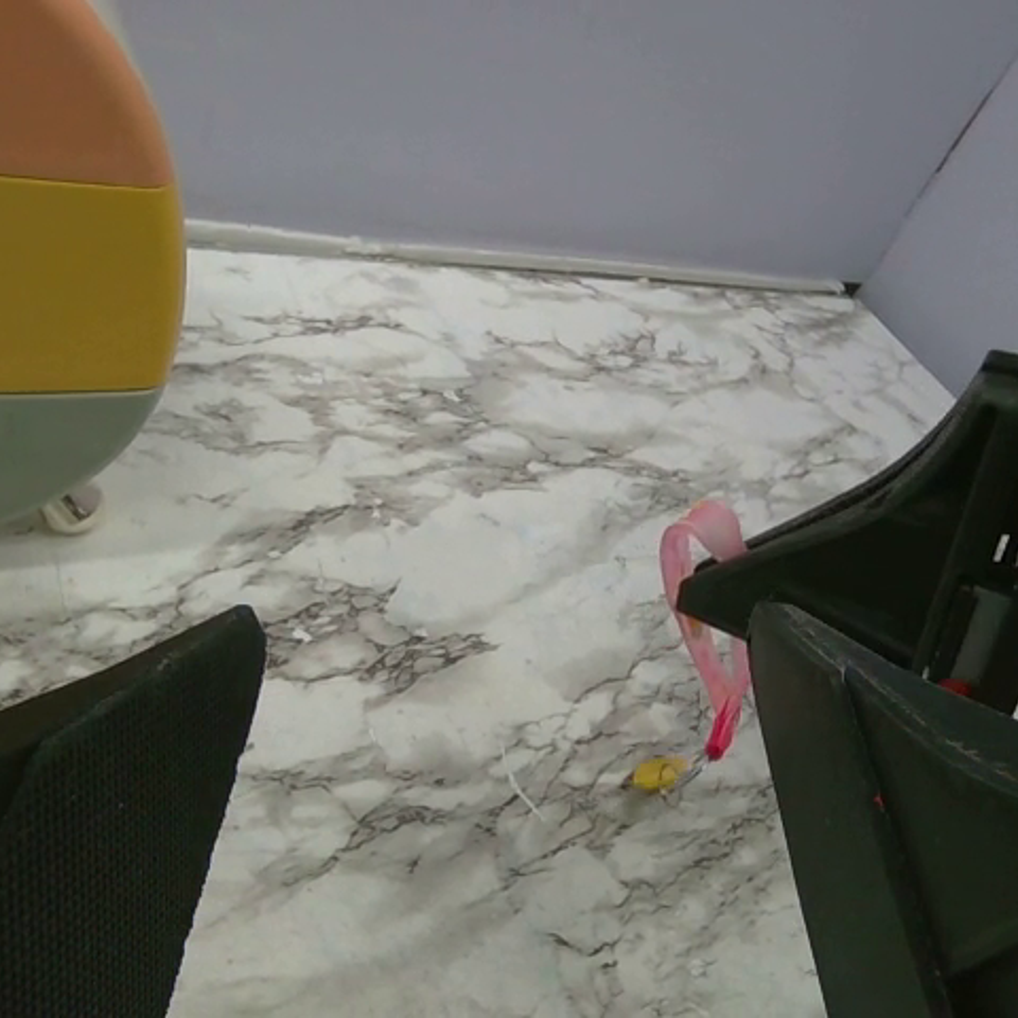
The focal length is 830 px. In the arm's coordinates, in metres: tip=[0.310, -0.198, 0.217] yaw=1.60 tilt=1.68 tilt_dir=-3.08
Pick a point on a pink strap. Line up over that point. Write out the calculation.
Pink strap: pixel (711, 520)
Going straight down, the gripper lands at: (326, 984)
Error right in the picture ≈ 0.082 m
Error up in the picture ≈ 0.101 m
Picture right, in the arm's axes = (cos(yaw), sin(yaw)) = (cos(1.60), sin(1.60)) = (-0.029, 1.000)
Picture up, in the arm's axes = (-sin(yaw), cos(yaw)) = (-1.000, -0.029)
Move = error right × picture right + error up × picture up = 0.082 × (-0.029, 1.000) + 0.101 × (-1.000, -0.029) = (-0.103, 0.079) m
New position = tip + move = (0.310, -0.198) + (-0.103, 0.079) = (0.207, -0.119) m
Length of the move = √((-0.103)² + 0.079²) = 0.130 m
Already lined up (within 0.02 m)? 0.130 ≥ 0.02, so no
